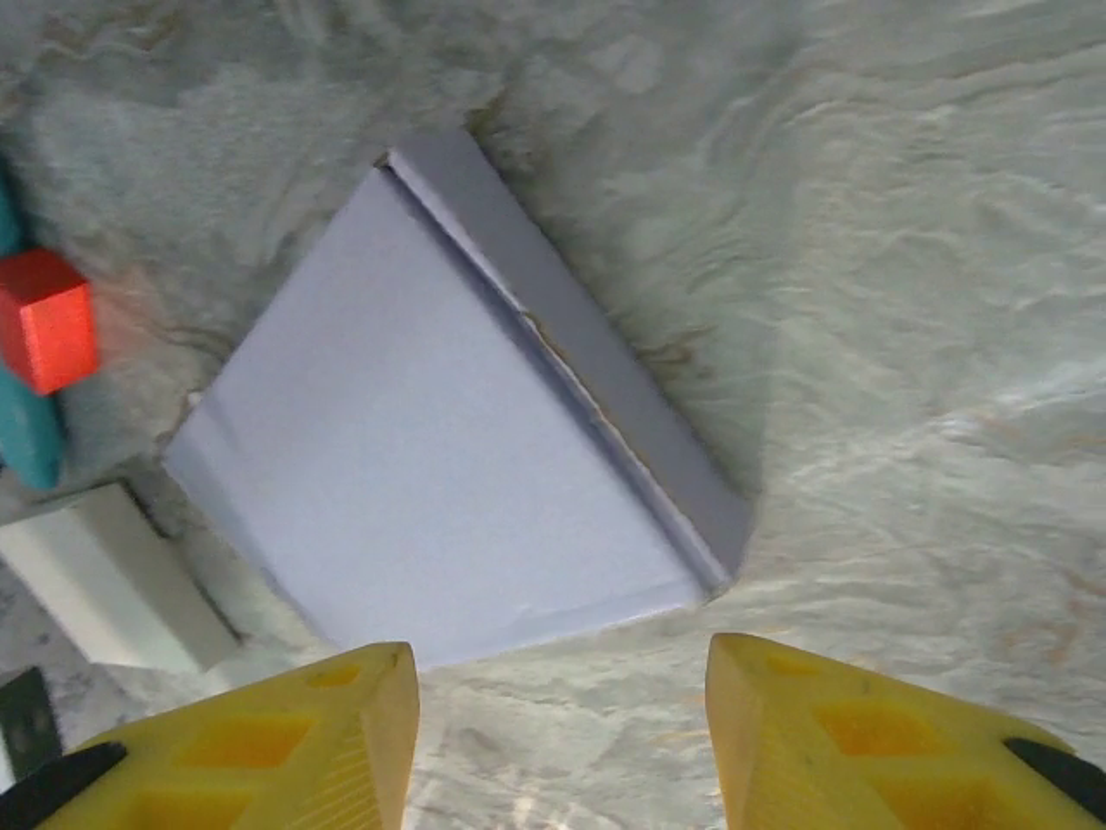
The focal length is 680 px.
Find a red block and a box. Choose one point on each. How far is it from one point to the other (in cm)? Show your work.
Red block: pixel (44, 320), depth ≈ 29.9 cm
Box: pixel (450, 450), depth ≈ 18.6 cm
Difference in the image plane ≈ 20.7 cm
Depth difference = 29.9 − 18.6 = 11.3 cm
Total distance = √(difference in the image plane² + depth difference²) = √(20.7² + 11.3²) = 23.6 cm
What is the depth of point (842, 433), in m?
0.166
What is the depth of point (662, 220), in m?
0.162
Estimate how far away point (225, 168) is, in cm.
22.7
